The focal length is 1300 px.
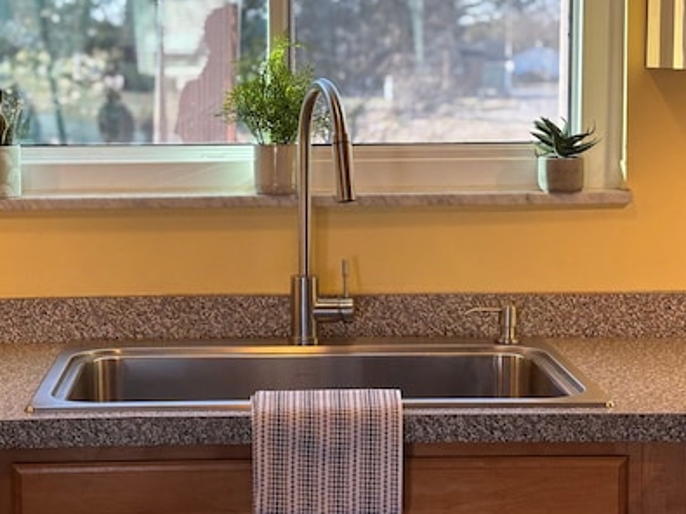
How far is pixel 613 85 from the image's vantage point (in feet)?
7.76

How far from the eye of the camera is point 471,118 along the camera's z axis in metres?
2.43

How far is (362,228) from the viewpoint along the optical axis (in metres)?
2.32

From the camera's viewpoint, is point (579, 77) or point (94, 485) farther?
point (579, 77)

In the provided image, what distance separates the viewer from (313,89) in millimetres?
2121

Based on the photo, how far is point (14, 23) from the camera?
2.36 metres

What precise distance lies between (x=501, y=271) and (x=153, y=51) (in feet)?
2.47

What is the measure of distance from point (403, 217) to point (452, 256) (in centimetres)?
11

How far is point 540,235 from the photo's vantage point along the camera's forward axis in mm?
2339

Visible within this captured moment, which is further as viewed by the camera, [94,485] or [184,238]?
[184,238]

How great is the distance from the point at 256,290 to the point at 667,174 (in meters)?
0.76

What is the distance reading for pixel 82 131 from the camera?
2.38 metres

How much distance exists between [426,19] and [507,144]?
10.9 inches

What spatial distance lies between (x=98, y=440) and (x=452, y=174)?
92 cm

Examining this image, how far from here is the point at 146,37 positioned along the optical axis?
7.83 ft

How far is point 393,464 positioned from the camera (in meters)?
1.78

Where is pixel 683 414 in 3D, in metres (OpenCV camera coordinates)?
(0.46, 0.21, 1.81)

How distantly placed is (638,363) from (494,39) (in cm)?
68

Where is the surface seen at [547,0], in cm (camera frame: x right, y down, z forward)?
(38, -47, 242)

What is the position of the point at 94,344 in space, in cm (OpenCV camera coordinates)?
(-43, 15, 223)

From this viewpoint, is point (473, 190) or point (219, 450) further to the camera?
point (473, 190)
